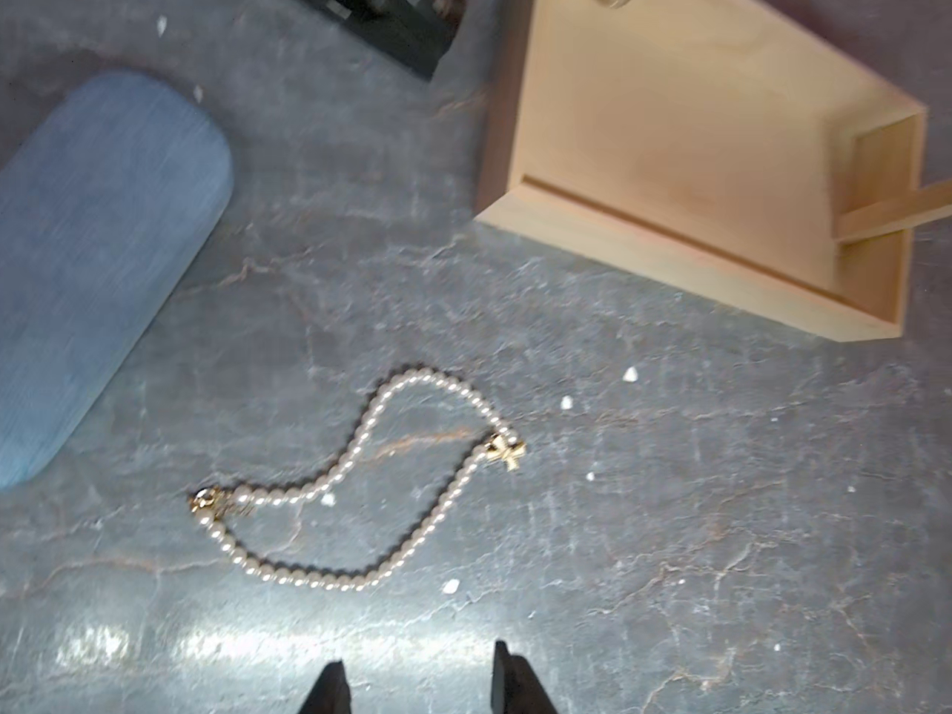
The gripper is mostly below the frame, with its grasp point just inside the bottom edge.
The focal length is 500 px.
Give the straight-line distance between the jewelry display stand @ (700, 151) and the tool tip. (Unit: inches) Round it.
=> About 14 inches
